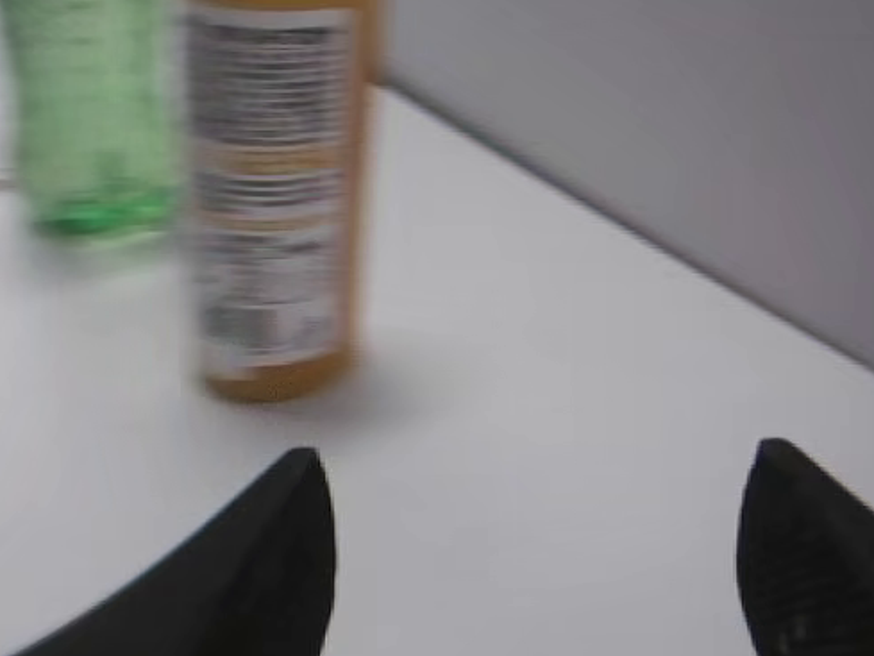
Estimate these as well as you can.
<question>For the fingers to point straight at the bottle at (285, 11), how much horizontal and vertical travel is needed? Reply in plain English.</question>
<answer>For a straight-on approach to the bottle at (285, 11), shift the end effector 5.9 cm to the left and 5.7 cm up.</answer>
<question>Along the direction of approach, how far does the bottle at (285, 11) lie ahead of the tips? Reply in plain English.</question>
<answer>The approach-axis offset between the TCP and the bottle at (285, 11) is 12.5 cm.</answer>
